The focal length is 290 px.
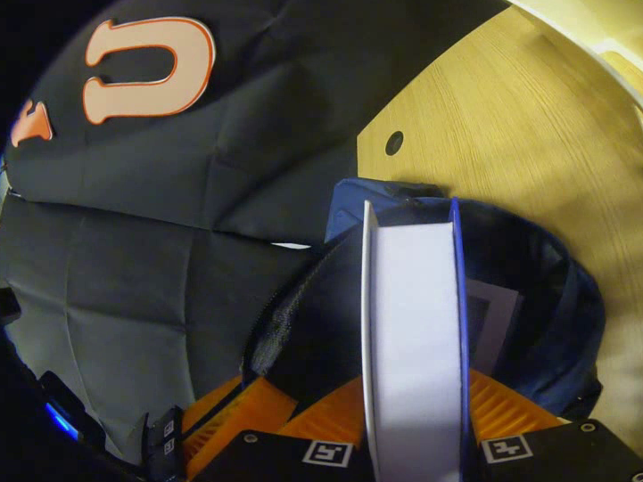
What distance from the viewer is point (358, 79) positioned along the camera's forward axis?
44.2cm

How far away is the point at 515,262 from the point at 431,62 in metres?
0.415

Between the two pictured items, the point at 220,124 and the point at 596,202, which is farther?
the point at 220,124

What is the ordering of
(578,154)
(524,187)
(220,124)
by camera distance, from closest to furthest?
(578,154), (524,187), (220,124)

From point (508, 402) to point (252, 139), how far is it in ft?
1.947

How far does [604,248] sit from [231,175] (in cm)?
67.8

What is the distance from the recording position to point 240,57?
0.354 metres

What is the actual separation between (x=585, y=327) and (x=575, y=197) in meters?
0.146

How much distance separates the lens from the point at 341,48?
14.03 inches

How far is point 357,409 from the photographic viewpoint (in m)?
0.102

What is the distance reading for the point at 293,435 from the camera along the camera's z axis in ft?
0.282

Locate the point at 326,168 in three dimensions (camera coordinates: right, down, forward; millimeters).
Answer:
(6, -196, 675)

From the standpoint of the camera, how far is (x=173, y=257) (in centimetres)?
68.2

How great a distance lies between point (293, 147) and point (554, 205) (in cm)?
51.5

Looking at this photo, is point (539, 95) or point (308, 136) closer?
point (539, 95)

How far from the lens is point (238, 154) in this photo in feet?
1.875

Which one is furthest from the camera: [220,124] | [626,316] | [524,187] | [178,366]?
[178,366]

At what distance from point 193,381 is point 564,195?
3.244ft

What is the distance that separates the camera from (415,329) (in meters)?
0.104

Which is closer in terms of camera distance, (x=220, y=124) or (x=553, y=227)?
(x=553, y=227)

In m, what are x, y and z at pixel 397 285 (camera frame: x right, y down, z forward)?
(0.031, 0.021, 0.114)

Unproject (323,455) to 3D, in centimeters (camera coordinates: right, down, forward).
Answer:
(-0.6, 7.4, 6.5)

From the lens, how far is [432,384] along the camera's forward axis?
3.66 inches
